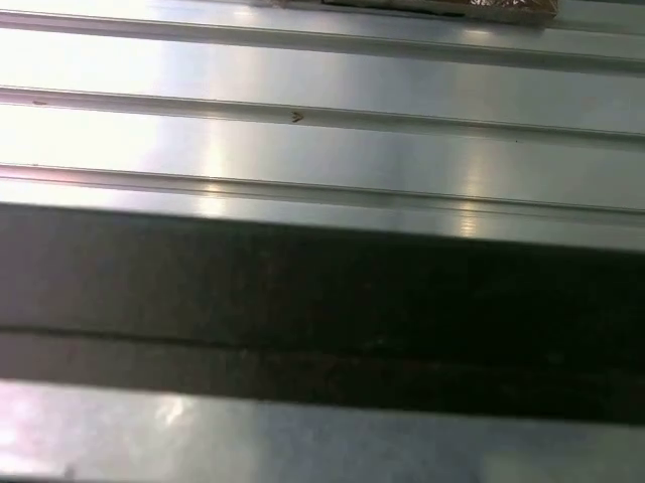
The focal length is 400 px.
measured depth of the spot at (156, 135) ... 20.4 cm
camera range to the spot at (544, 189) ... 20.2 cm
the spot at (100, 168) range from camera ... 20.0 cm
the spot at (481, 120) depth ... 20.4 cm
distance camera to the spot at (435, 147) ... 20.5 cm
